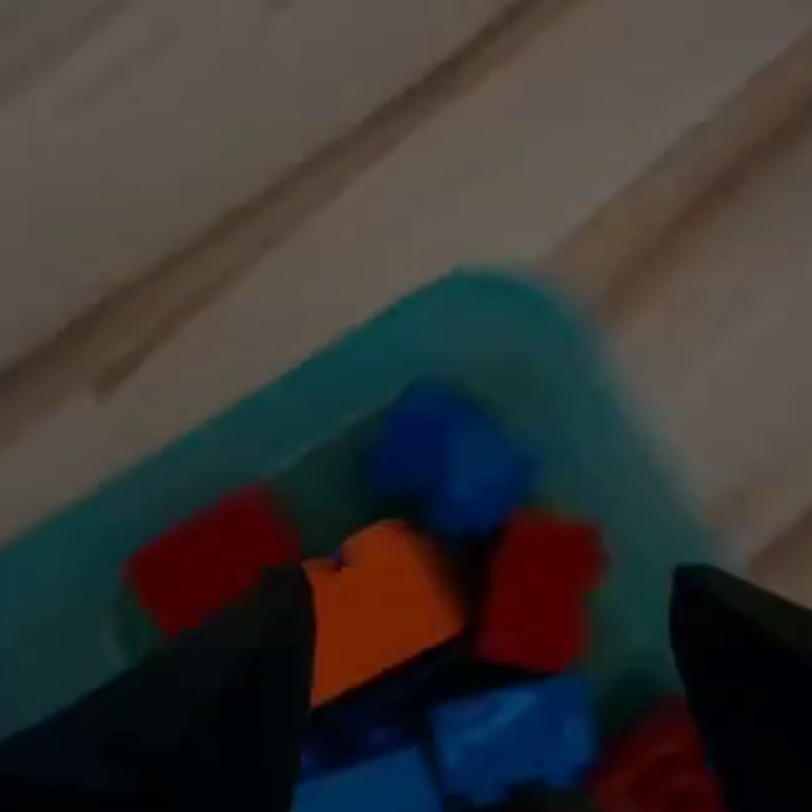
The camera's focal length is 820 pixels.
Q: nearest to the jaws — the long blue block located at (368, 808) or the orange brick located at (385, 598)?
A: the orange brick
